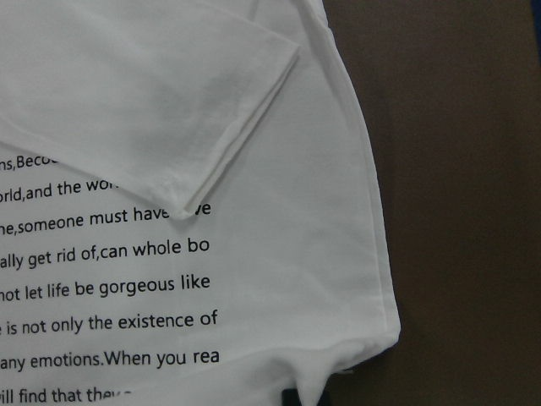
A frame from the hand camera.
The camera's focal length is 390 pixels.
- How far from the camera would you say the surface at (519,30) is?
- 22.1 centimetres
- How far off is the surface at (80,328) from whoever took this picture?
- 24.7 centimetres
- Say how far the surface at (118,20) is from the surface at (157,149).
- 9.4 centimetres
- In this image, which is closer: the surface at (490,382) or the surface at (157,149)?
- The surface at (490,382)
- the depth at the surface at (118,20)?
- 26.1 centimetres
